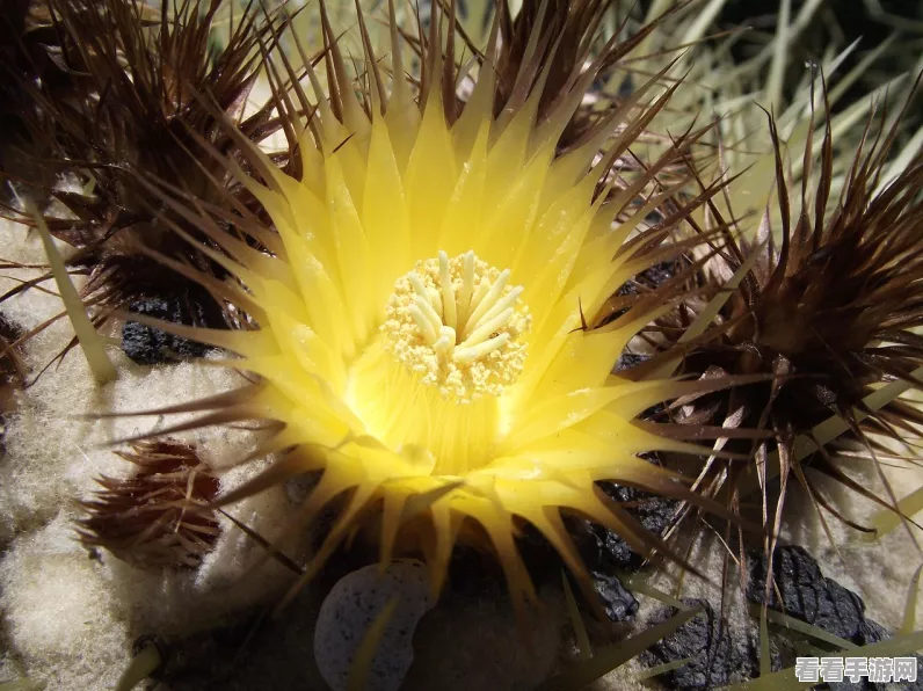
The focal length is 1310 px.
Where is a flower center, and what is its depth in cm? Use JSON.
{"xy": [443, 363], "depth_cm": 14.3}
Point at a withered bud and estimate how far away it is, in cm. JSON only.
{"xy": [155, 509], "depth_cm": 12.2}
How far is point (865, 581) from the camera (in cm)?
15.1
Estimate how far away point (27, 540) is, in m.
0.135
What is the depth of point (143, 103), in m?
0.136
